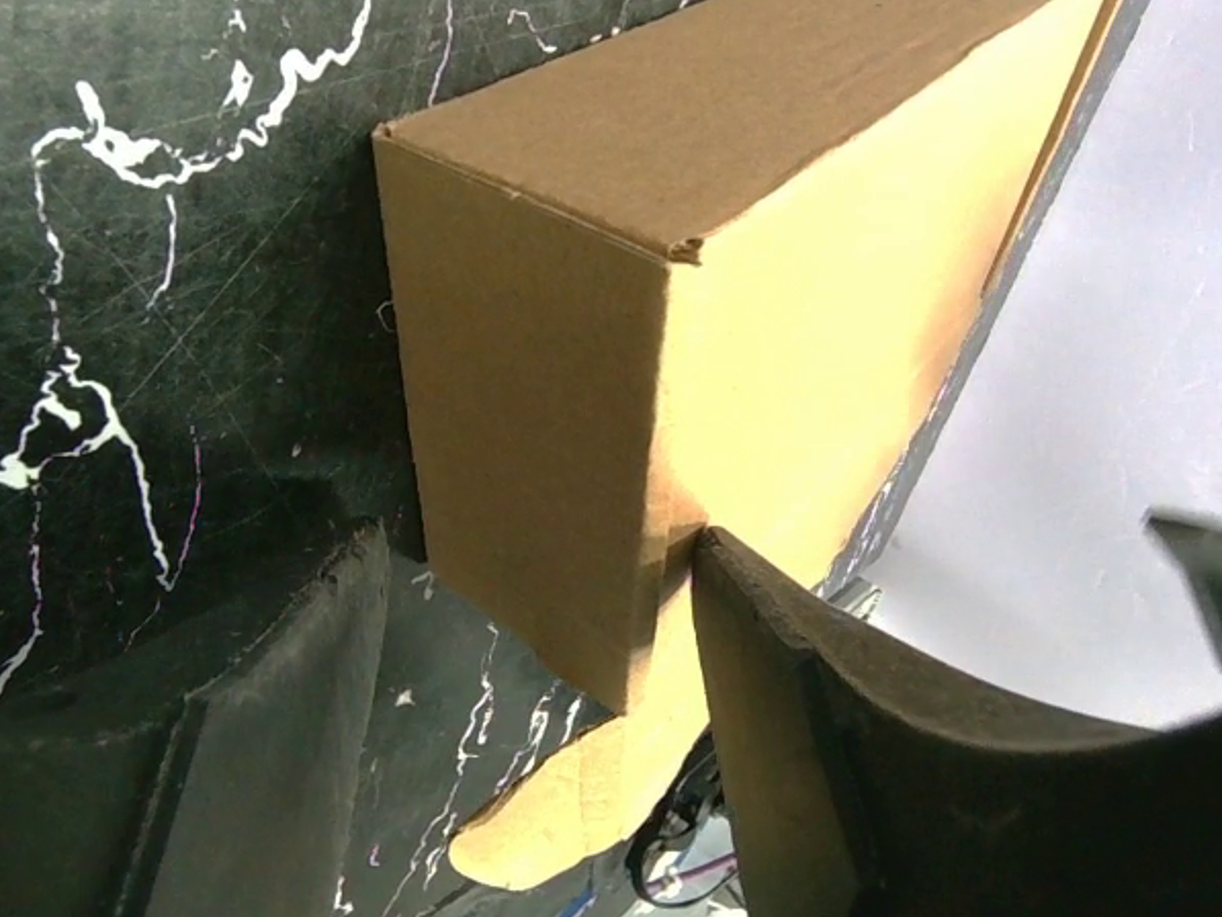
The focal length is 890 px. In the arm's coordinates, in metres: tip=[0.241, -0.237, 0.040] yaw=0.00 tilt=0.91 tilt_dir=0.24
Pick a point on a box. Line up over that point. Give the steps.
Box: at (701, 215)
Where the gripper would land: (498, 522)
Error right in the image ≈ 0.001 m
Error up in the image ≈ 0.065 m
Image right, in the arm's axes = (cos(yaw), sin(yaw)) = (cos(0.00), sin(0.00)) = (1.000, 0.000)
Image up, in the arm's axes = (-sin(yaw), cos(yaw)) = (0.000, 1.000)
Move = error right × image right + error up × image up = 0.001 × (1.000, 0.000) + 0.065 × (0.000, 1.000) = (0.001, 0.065) m
Target = tip + move = (0.241, -0.237) + (0.001, 0.065) = (0.242, -0.172) m
Length of the move = √(0.001² + 0.065²) = 0.065 m
Lined up before the move (within 0.02 m)? 0.065 ≥ 0.02, so no
